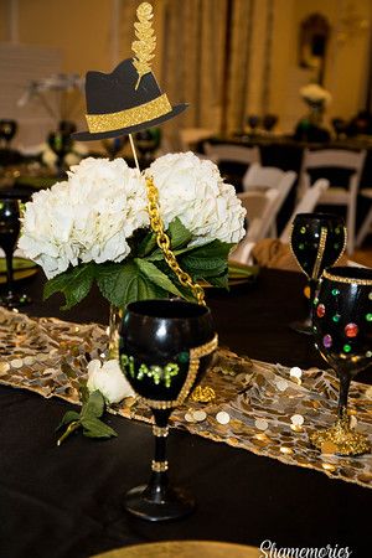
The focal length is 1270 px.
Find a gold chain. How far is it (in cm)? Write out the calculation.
Position in the image: (166, 243)
Edges: (146, 176), (203, 305)
Size in pixels = √((203 − 146)² + (305 − 176)²) = 141 px
Physical size ≈ 14.4 cm
Depth = focal length × physical size ÷ size in pixels = 1270 × 14.4 ÷ 141 = 129.7 cm
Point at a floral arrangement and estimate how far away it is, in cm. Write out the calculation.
Position in the image: (123, 232)
Edges: (19, 244), (244, 212)
Size in pixels = √((244 − 19)² + (244 − 212)²) = 227 px
Physical size ≈ 23.3 cm
Depth = focal length × physical size ÷ size in pixels = 1270 × 23.3 ÷ 227 = 130.4 cm
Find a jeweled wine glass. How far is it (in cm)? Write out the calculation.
Position in the image: (164, 385)
Edges: (156, 518), (169, 300)
Size in pixels = √((169 − 156)² + (518 − 300)²) = 218 px
Physical size ≈ 18.5 cm
Depth = focal length × physical size ÷ size in pixels = 1270 × 18.5 ÷ 218 = 107.8 cm
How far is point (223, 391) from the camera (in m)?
1.375
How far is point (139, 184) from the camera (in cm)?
128.1
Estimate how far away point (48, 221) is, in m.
1.269
